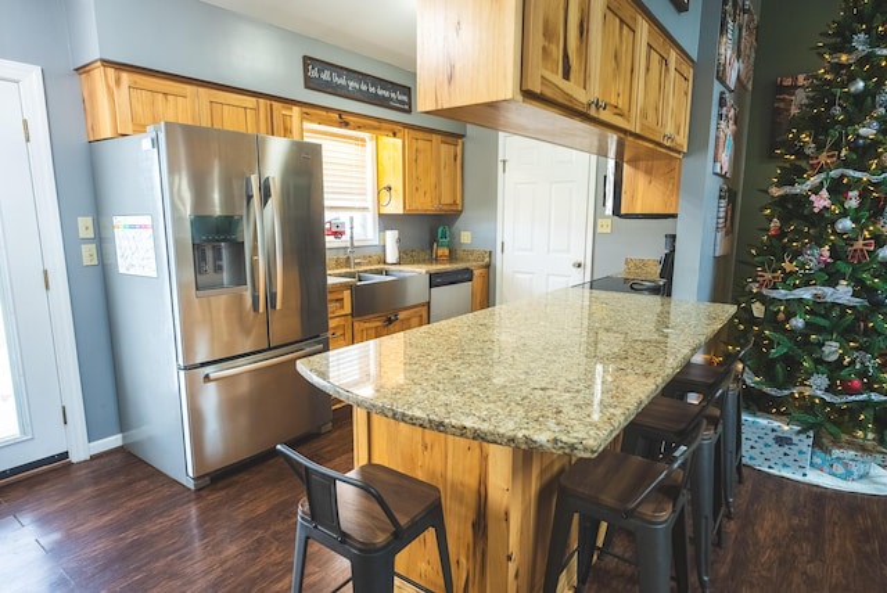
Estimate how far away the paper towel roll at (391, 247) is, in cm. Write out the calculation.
Edge pixels: (392, 229), (391, 264)
Physical size ≈ 30.7 cm
Size in the image = √((392 - 391)² + (264 - 229)²) = 35 px
Focal length ≈ 490 px
Depth = focal length · physical size / size in the image = 490 · 30.7 / 35 = 429.8 cm
